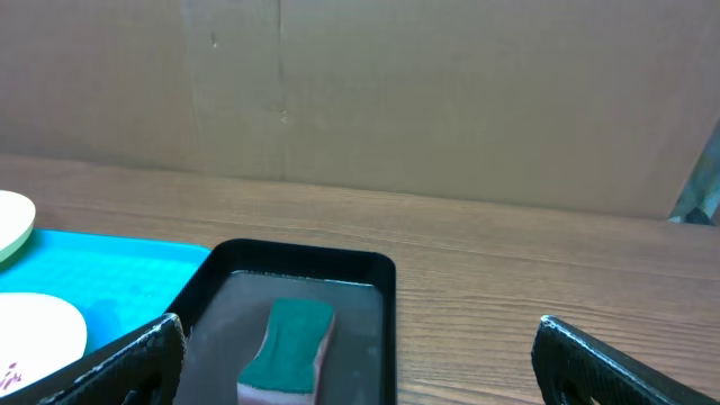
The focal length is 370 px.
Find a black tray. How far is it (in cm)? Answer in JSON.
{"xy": [253, 257], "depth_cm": 39.3}
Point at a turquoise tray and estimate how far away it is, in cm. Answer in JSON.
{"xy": [118, 276], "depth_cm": 38.0}
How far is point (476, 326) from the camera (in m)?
0.354
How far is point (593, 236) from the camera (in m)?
0.533
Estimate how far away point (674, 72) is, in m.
0.498
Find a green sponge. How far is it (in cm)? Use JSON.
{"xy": [281, 370], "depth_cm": 25.9}
